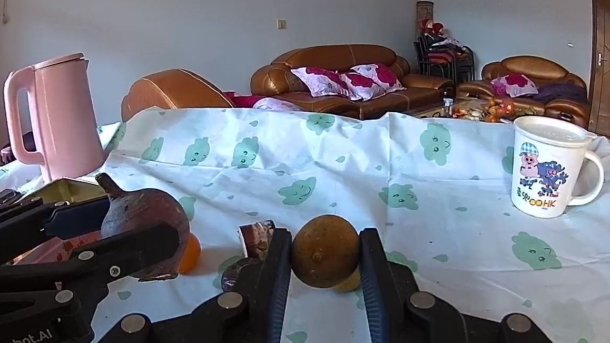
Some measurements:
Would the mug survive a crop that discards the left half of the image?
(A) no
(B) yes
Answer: (B)
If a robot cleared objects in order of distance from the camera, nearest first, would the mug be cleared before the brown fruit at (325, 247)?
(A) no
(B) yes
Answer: (A)
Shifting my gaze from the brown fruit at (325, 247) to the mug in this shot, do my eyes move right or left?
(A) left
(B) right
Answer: (B)
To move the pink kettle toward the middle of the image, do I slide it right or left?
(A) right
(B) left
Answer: (A)
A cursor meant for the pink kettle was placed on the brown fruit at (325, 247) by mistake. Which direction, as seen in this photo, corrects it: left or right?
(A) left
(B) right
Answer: (A)
